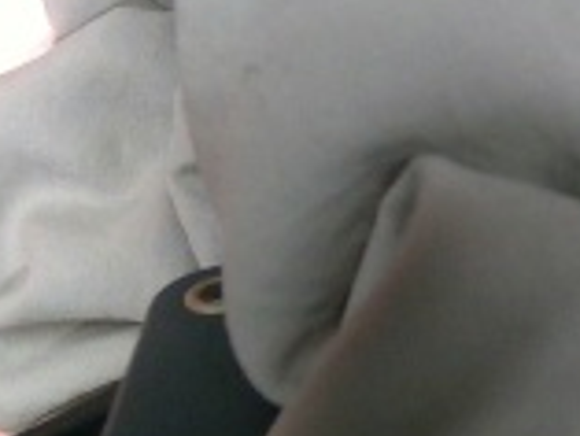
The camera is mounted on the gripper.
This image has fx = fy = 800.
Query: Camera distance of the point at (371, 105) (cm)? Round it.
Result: 7 cm
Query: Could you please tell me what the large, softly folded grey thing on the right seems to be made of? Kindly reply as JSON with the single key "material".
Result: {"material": "fabric"}
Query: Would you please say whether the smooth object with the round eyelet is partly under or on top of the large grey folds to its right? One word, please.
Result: Under
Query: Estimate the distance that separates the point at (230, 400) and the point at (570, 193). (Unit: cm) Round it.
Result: 4 cm
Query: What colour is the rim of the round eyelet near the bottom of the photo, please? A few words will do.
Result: A dull brownish gold
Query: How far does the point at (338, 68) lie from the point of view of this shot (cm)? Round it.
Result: 7 cm
